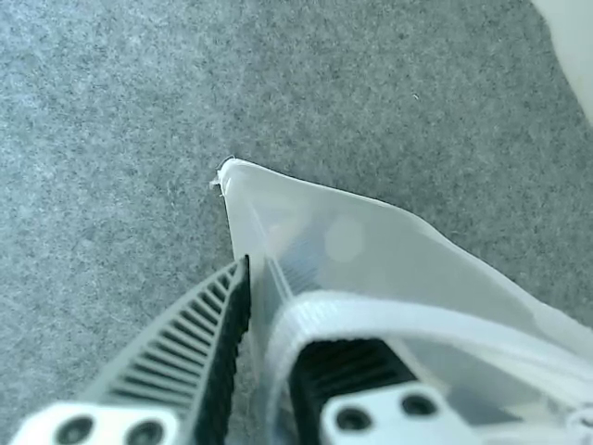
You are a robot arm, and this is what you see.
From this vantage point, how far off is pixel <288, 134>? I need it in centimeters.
About 28.7 cm.
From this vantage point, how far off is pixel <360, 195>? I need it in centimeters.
About 30.1 cm.
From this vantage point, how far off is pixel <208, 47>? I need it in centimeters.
About 27.4 cm.
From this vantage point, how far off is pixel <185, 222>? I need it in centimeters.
About 27.1 cm.
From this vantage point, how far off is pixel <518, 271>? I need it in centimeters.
About 33.6 cm.
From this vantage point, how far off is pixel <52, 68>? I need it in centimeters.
About 25.2 cm.
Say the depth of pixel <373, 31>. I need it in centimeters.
It's roughly 30.6 cm from the lens.
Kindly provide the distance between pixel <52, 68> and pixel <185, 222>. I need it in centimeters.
It's about 12.1 cm.
